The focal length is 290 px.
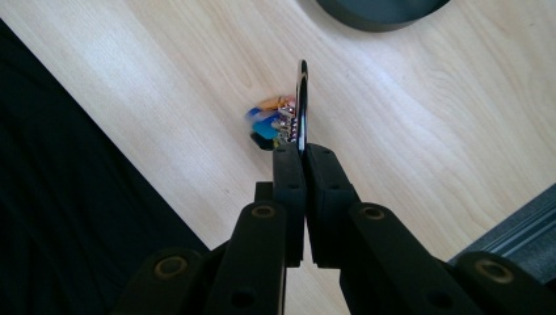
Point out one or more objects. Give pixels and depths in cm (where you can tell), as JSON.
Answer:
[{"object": "keys", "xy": [270, 122], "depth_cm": 26.0}, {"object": "ring", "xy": [302, 104]}]

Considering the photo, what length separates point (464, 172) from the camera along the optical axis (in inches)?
11.65

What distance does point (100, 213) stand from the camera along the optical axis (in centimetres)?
28.4

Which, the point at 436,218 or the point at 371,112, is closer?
the point at 371,112

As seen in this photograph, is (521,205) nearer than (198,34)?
No

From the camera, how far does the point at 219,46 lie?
0.261 m

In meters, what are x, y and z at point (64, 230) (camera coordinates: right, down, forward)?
(-0.221, 0.076, 0.294)

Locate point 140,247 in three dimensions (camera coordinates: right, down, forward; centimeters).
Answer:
(-14.0, 9.3, 29.1)

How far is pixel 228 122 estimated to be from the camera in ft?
0.896

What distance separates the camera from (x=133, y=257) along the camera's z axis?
294 millimetres

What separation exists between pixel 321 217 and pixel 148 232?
0.261 m

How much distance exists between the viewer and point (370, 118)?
11.05 inches

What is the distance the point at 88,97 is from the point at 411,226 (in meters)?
0.345

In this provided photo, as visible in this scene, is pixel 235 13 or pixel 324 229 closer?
pixel 324 229

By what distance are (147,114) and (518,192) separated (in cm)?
39.0

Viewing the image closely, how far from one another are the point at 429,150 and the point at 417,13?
130mm

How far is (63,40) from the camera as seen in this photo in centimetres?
25.3

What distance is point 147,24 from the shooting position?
25.5 cm
